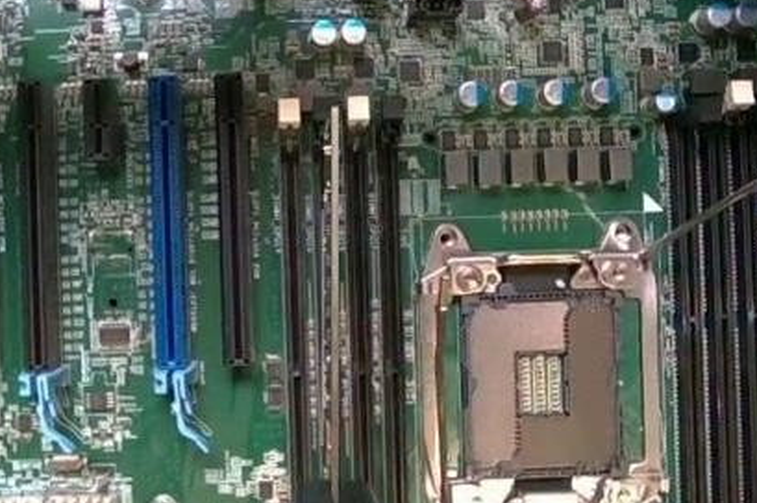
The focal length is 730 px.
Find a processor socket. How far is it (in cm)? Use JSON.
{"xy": [543, 381], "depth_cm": 23.4}
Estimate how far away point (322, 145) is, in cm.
22.9
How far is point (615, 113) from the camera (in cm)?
23.5
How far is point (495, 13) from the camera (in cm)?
23.6
